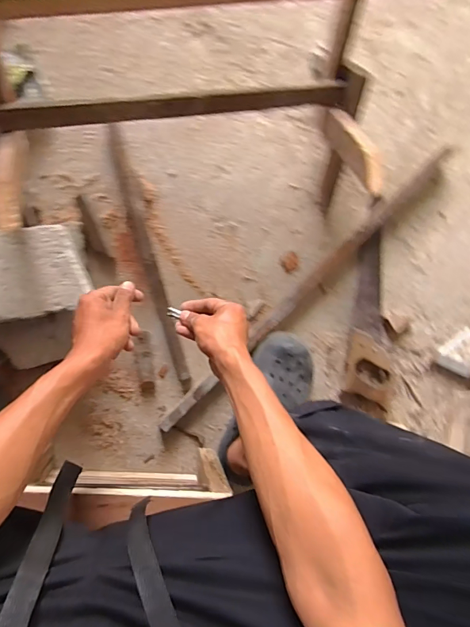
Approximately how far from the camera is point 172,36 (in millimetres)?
736

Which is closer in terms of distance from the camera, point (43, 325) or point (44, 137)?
point (43, 325)

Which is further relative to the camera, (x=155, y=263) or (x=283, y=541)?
(x=155, y=263)

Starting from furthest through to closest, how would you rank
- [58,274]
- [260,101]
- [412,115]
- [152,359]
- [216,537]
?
[412,115]
[152,359]
[260,101]
[58,274]
[216,537]

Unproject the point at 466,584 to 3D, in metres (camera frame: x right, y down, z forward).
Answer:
(0.165, 0.196, 0.288)

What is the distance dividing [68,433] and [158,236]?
0.389 metres

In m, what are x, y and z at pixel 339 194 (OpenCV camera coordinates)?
(0.175, -0.197, 0.772)

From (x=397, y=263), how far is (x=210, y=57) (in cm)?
47.8

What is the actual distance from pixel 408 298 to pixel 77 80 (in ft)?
2.233

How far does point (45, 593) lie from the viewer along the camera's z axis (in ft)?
1.015

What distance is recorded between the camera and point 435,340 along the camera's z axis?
82.5 centimetres

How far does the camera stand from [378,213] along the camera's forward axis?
2.587ft

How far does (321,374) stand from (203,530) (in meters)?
0.438

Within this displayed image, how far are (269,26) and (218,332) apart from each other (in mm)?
565

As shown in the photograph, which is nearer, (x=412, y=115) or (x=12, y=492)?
(x=12, y=492)

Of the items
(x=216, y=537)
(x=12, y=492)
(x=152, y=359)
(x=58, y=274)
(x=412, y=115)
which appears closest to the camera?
(x=12, y=492)

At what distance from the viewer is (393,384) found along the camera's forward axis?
2.590ft

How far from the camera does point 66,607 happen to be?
30.6cm

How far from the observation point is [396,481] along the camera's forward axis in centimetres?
40.3

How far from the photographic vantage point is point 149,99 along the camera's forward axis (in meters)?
0.605

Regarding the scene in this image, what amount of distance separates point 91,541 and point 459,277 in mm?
777

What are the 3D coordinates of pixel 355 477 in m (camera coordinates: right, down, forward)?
(0.125, 0.176, 0.426)

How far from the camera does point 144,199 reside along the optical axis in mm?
721
